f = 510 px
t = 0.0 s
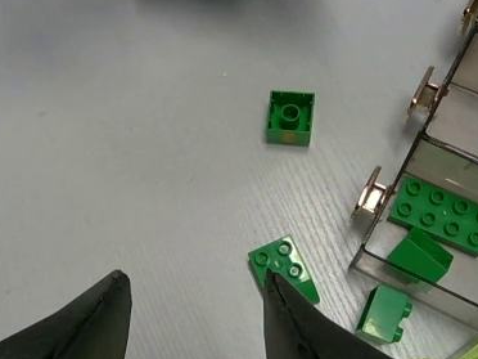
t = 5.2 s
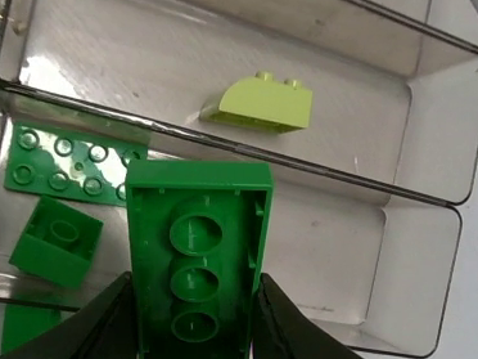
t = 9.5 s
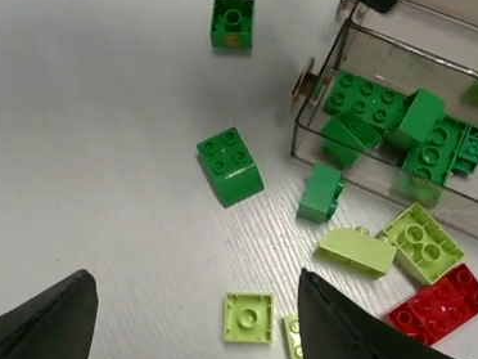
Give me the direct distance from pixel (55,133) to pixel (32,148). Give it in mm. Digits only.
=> 21
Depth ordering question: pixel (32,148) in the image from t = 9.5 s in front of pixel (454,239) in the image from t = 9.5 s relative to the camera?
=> no
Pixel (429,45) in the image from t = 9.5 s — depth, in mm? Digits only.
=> 404
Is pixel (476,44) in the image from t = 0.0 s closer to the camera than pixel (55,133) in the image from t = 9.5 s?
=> yes
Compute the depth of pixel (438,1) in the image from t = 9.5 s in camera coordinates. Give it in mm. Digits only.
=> 402
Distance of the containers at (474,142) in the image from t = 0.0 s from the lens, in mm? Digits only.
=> 365
